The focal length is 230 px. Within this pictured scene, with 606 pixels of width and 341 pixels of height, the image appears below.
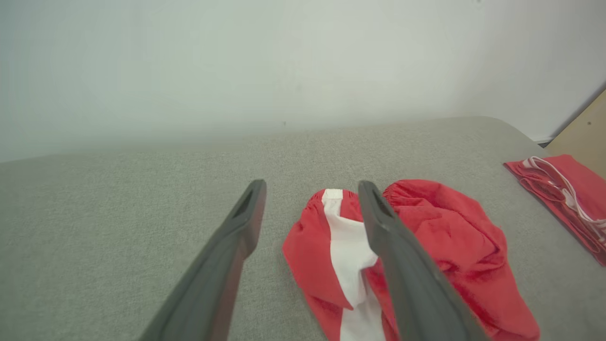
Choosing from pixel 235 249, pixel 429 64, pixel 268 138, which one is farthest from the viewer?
pixel 429 64

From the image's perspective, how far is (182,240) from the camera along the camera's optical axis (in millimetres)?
229

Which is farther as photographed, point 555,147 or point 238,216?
point 555,147

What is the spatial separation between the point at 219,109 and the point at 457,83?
0.63 metres

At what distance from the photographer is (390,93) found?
582 millimetres

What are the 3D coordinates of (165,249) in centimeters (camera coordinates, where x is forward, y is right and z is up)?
(22.1, -13.7, -6.9)

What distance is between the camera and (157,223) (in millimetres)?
238

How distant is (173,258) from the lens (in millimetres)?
216

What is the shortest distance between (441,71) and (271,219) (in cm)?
59.7

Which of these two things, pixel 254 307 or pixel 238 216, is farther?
pixel 254 307

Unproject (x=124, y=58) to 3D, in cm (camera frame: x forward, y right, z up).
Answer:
(36.3, -29.9, 20.1)

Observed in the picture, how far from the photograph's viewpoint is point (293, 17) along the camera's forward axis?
0.40m

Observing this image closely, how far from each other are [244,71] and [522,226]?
1.689ft

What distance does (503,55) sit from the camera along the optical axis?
59.8 cm

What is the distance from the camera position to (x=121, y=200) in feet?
0.83

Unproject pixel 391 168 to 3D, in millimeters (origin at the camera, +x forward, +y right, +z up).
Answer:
(343, 130, 17)

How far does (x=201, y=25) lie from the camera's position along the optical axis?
366 mm

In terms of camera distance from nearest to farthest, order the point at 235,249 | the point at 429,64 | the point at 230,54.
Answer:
the point at 235,249 < the point at 230,54 < the point at 429,64

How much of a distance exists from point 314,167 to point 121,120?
1.310 ft

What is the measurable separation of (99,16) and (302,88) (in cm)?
35.5

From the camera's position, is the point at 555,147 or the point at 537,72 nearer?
the point at 537,72

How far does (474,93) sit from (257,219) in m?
0.83

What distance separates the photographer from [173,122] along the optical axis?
469 millimetres
